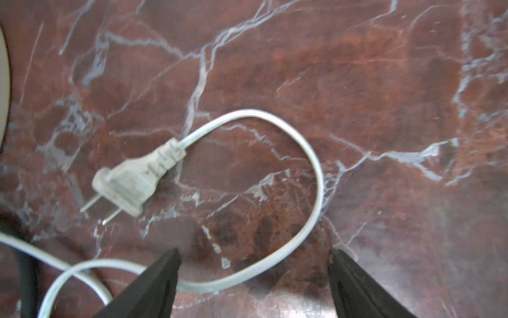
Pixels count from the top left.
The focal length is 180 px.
Question: Is the fingertip distance to the white plug at (126, 183) shorter than 50 millimeters?
Answer: nope

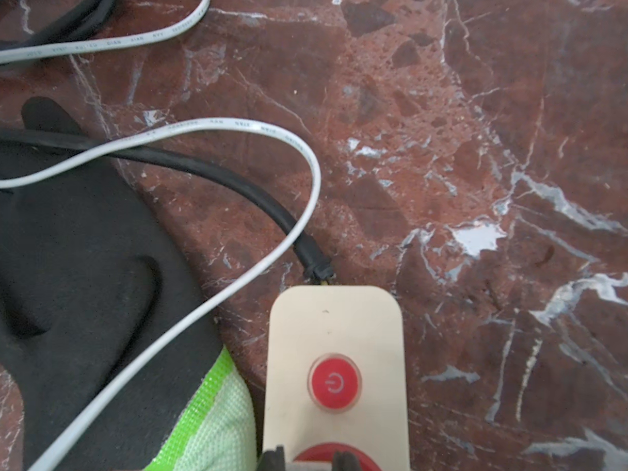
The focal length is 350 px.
Question: Is the fingertip distance to the black glove at (60, 276) shorter than 90 millimeters?
Answer: nope

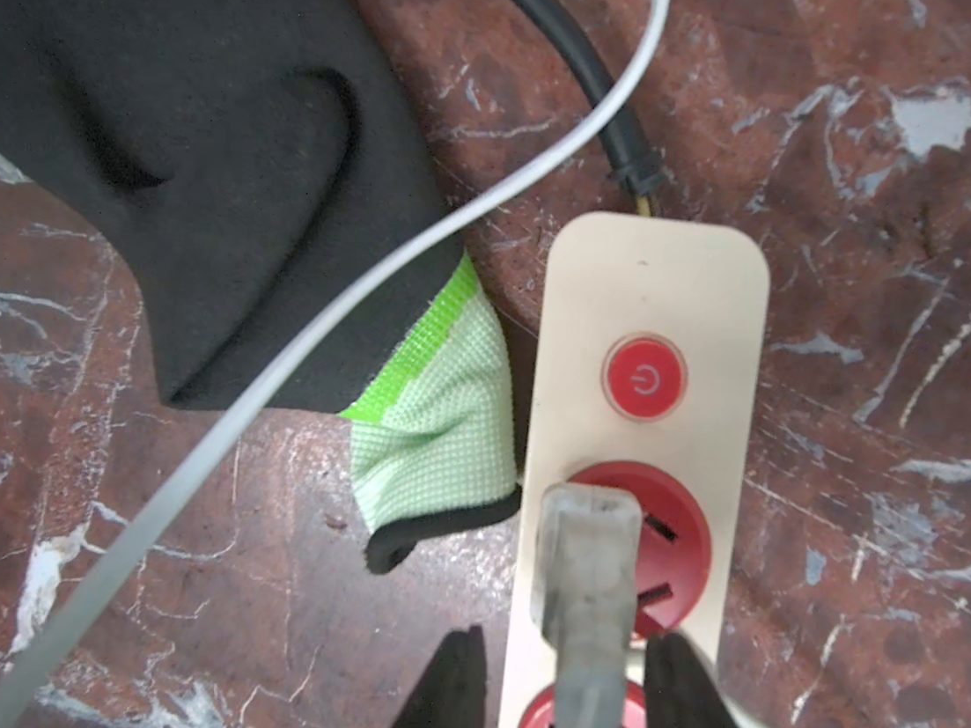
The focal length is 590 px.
Question: Is the fingertip distance to the red button at (642, 369) shorter than 120 millimeters?
Answer: yep

